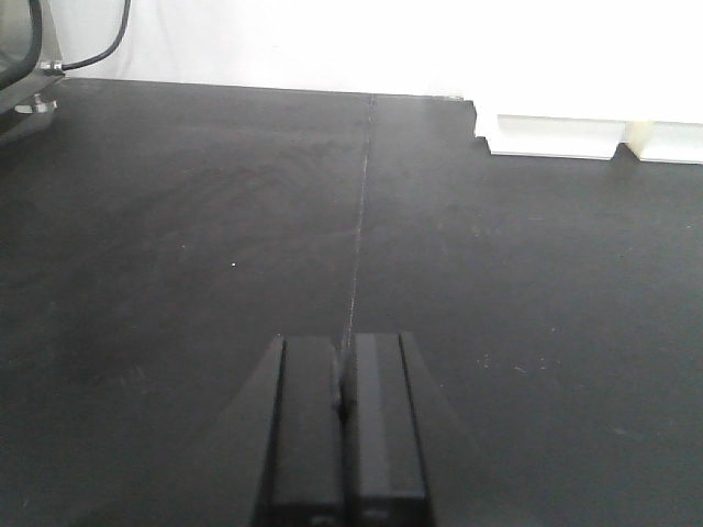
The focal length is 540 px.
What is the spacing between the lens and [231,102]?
72.4 cm

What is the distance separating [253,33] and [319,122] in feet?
0.65

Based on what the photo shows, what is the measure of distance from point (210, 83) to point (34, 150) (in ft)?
0.94

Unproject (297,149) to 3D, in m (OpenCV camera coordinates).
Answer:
(-0.048, -0.098, 0.597)

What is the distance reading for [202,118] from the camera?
2.204ft

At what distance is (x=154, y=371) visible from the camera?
1.044ft

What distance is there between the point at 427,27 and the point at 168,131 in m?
0.37

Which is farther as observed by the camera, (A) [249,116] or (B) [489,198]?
(A) [249,116]

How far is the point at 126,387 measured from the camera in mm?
308

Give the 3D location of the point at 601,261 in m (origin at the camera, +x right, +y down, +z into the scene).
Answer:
(0.205, 0.018, 0.429)

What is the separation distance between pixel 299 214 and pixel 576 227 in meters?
0.24

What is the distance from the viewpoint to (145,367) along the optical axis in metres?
0.32

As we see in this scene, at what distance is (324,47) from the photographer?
0.76m

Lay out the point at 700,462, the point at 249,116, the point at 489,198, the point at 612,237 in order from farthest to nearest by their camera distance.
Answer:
the point at 249,116 → the point at 489,198 → the point at 612,237 → the point at 700,462

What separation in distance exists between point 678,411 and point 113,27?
0.79 metres

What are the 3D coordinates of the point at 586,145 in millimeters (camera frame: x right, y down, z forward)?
(262, -100, 583)

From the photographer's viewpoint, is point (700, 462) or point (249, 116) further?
point (249, 116)

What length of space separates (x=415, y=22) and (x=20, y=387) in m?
0.64

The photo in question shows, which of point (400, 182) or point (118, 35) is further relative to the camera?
point (118, 35)

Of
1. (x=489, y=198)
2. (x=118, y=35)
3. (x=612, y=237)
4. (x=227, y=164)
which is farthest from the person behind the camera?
(x=118, y=35)

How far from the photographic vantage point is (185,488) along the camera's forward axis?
6.8 cm

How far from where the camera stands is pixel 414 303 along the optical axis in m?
0.38

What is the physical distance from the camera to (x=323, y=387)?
9.3 cm
